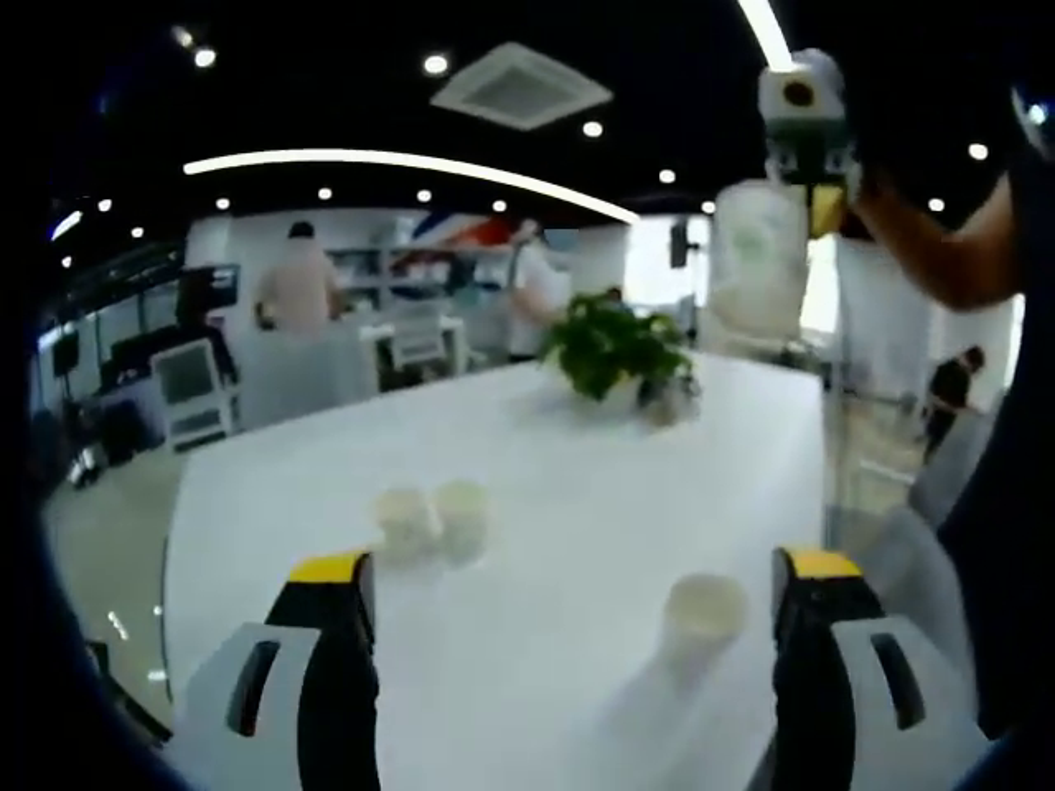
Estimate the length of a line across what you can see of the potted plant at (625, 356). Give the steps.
Physical span: about 40.1 cm
Endpoints: (549, 331), (694, 380)
Span in pixels = sqrt((694 - 549)^2 + (380 - 331)^2) = 153 px
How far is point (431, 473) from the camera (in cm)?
61.1
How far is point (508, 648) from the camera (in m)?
0.287
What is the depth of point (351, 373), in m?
0.982
